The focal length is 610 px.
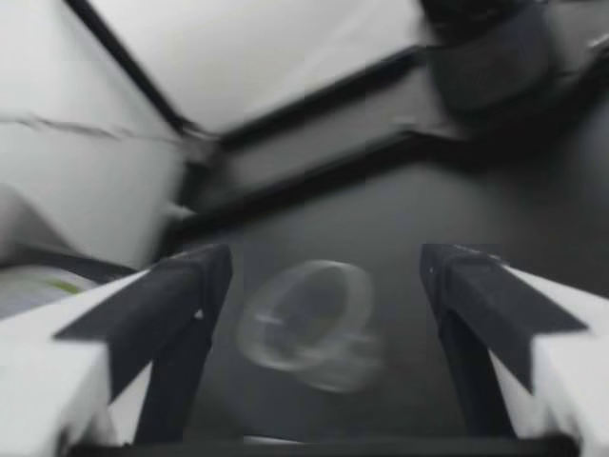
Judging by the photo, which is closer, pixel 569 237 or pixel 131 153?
pixel 569 237

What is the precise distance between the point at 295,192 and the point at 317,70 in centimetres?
23.9

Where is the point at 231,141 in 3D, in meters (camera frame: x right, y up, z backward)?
(-0.124, 0.113, -0.819)

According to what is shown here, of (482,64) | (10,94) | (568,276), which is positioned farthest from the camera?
(10,94)

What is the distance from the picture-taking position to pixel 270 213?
658 millimetres

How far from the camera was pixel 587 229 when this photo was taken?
0.441m

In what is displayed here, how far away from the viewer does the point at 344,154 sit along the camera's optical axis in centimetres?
64.2

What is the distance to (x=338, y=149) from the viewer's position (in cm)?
66.6

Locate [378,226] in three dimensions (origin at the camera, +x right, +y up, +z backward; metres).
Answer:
(0.050, -0.001, -0.555)

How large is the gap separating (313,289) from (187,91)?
1.601ft

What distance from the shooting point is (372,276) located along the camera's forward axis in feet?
1.693

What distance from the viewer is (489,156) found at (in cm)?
53.9

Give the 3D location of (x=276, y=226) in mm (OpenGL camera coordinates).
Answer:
(-49, -1, -637)

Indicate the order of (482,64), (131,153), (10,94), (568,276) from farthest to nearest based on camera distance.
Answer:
(131,153) > (10,94) > (482,64) > (568,276)

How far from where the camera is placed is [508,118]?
1.742 ft

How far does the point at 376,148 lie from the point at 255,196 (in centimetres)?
15.4

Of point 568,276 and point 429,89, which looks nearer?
point 568,276

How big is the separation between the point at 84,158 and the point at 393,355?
0.479 meters

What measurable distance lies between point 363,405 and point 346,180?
25.8cm

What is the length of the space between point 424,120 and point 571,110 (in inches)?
5.16

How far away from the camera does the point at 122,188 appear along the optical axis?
783 mm

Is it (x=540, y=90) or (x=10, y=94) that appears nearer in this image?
(x=540, y=90)

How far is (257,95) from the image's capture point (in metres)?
0.883
